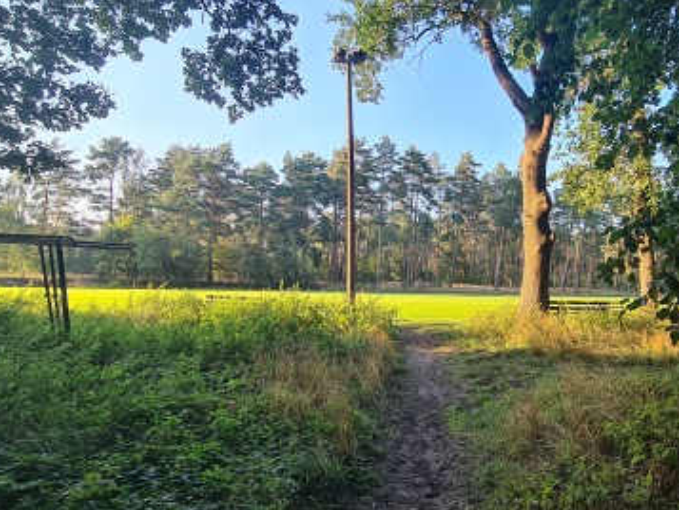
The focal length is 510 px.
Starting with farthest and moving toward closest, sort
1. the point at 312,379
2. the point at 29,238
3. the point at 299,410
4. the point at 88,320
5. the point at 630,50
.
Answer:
the point at 88,320, the point at 29,238, the point at 312,379, the point at 299,410, the point at 630,50

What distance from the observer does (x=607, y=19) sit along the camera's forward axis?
7.40ft

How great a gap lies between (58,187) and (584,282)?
5932 cm

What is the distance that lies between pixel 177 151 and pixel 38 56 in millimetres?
47309

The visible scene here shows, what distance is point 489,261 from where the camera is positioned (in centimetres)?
6032

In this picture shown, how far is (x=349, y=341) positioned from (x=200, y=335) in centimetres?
258

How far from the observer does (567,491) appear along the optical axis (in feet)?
11.3

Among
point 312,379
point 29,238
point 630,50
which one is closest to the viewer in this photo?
point 630,50

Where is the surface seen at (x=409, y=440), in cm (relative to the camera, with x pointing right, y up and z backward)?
(81, -207, -568)

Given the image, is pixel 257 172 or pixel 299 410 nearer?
pixel 299 410

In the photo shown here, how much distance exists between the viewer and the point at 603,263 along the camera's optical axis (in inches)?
89.9

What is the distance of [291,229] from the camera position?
174 ft

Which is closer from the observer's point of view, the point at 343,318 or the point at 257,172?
the point at 343,318

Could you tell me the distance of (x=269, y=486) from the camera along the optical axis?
3.76 metres

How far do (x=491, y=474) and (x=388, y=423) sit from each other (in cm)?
210

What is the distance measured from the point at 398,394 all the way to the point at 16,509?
5.30 metres

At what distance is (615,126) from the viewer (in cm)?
233

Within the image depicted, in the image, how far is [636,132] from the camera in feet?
7.75

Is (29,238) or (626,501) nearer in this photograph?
(626,501)

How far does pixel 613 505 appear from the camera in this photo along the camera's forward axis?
3.23 meters

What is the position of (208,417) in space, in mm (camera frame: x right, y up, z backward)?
(-1224, -1554, -5073)

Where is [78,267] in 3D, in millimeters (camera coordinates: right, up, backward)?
(-21759, -1059, -46285)

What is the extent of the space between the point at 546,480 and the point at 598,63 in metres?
2.89
